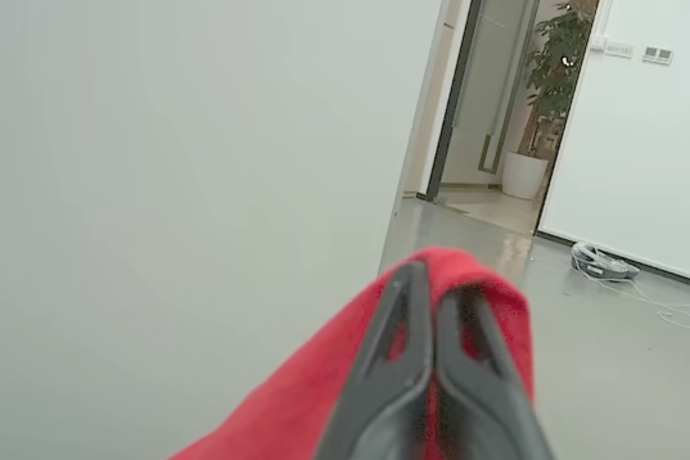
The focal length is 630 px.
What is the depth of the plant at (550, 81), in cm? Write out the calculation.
Real size ≈ 113.7 cm
Edge pixels: (533, 156), (569, 4)
Apparent size = √((569 - 533)² + (156 - 4)²) = 156 px
Distance = focal length × real size / apparent size = 630 × 113.7 / 156 = 459.2 cm
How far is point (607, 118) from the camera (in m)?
3.903
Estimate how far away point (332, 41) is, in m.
0.889
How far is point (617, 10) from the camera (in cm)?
377.9
